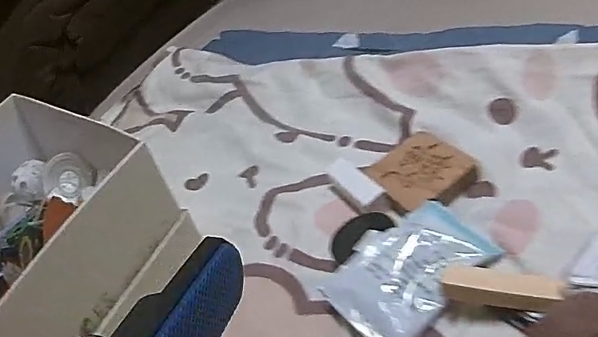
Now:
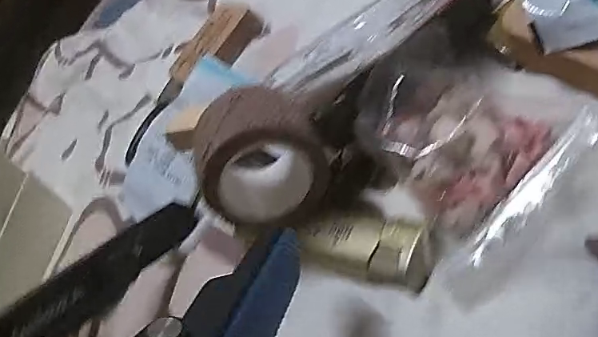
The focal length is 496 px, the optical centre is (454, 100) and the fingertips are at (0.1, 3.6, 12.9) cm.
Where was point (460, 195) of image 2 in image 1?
out of view
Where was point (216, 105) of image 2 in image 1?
[576, 308]
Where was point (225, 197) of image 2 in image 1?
out of view
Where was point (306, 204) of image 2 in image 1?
out of view
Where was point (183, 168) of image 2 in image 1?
[425, 298]
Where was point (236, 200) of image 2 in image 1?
out of view
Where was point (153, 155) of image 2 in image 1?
[378, 270]
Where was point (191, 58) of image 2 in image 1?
[398, 176]
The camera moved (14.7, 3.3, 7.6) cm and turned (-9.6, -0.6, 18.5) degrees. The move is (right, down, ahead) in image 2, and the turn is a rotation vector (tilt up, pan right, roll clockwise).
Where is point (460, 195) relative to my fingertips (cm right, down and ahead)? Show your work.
In image 1: out of view, so can't triangulate
Depth ≈ 12.7 cm
Right of the camera = (x - centre x) * depth / focal length = (460 - 454) * 12.7 / 496 = 0.2 cm
Down from the camera = (y - centre y) * depth / focal length = (195 - 100) * 12.7 / 496 = 2.4 cm
Offset = (right, down, depth) - fingertips = (0.2, 2.4, 12.7) - (0.1, 3.6, 12.9) = (0.1, -1.2, -0.2) cm
Between the fingers? maybe
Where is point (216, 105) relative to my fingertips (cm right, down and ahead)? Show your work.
In image 1: (576, 308)
Lens distortion: too large to triangulate
Depth ≈ 13.8 cm
Right of the camera ≈ -7.2 cm
Down from the camera ≈ 0.1 cm
Offset = (right, down, depth) - fingertips = (-7.2, 0.1, 13.8) - (0.1, 3.6, 12.9) = (-7.3, -3.5, 0.9) cm
Between the fingers? no
